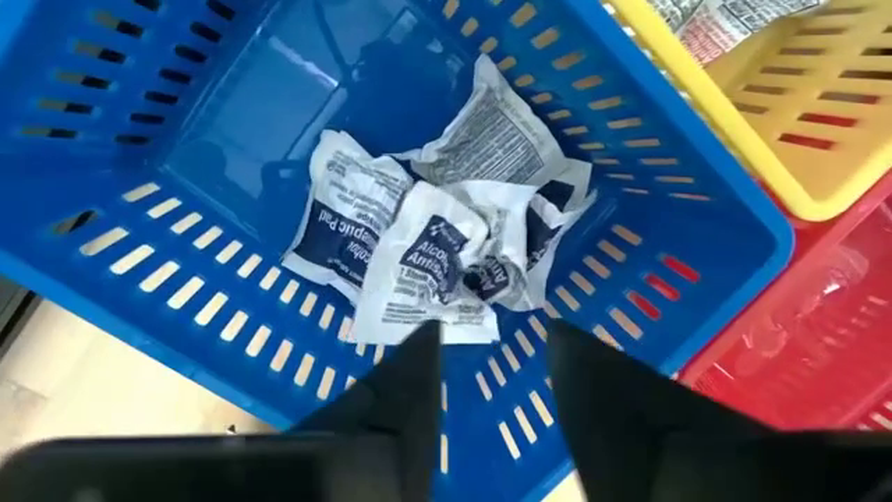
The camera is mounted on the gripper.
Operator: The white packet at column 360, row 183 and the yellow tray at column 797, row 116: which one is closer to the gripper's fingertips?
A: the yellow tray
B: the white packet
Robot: B
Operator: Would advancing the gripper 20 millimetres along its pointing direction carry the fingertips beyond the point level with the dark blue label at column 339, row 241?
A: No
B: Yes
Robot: A
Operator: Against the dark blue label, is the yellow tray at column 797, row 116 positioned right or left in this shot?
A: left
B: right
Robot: B
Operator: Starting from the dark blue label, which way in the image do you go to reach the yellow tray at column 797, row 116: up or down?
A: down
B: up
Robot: B
